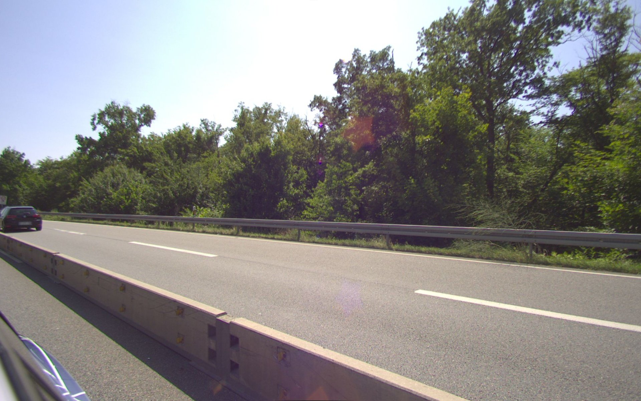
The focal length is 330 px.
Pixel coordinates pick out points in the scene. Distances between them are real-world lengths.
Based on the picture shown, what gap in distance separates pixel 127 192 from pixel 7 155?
1973 inches

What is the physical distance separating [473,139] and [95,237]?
1811 cm

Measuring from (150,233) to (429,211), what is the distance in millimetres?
14400

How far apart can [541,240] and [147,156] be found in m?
47.1

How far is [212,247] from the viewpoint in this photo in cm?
1157

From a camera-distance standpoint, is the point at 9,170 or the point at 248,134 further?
the point at 9,170

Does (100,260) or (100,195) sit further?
(100,195)

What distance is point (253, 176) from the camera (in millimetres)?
20575

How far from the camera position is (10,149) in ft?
210

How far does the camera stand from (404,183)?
56.2 ft

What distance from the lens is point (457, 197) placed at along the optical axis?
1333 centimetres

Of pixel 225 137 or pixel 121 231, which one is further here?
pixel 225 137

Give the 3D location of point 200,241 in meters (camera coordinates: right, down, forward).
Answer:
(-4.69, 1.67, 13.58)

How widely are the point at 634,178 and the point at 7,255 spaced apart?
19442 millimetres

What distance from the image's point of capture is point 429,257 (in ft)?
29.3

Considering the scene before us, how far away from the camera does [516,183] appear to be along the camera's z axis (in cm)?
2765

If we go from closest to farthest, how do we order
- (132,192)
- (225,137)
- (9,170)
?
(132,192), (225,137), (9,170)

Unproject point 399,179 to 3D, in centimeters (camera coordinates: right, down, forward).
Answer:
(433, -98, 1714)

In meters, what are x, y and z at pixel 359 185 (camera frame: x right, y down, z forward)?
(3.33, -0.99, 25.40)

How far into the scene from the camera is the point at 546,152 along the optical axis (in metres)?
23.8

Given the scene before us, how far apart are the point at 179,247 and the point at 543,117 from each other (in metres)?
26.1

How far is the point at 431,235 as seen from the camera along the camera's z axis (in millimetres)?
9782

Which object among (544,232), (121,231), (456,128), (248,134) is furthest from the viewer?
(248,134)
